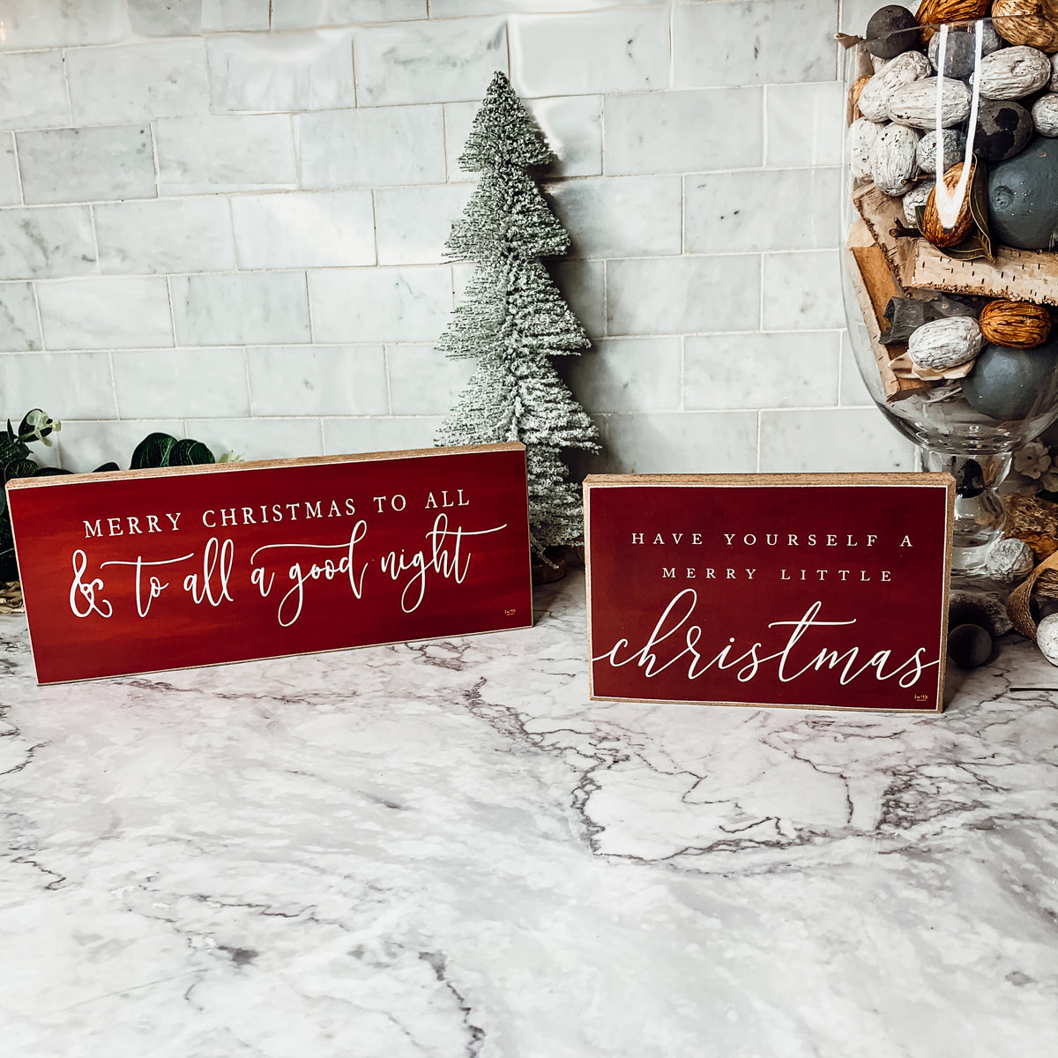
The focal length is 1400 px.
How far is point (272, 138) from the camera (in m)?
1.238
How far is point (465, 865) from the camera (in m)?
0.798
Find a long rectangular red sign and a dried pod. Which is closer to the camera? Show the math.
Long rectangular red sign: at (270, 559), depth: about 103.6 cm
Dried pod: at (961, 220), depth: about 90.7 cm
Compare the depths: 90.7 < 103.6
Answer: dried pod
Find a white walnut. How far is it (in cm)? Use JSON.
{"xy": [925, 102], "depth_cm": 89.8}
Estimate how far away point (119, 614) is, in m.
1.029
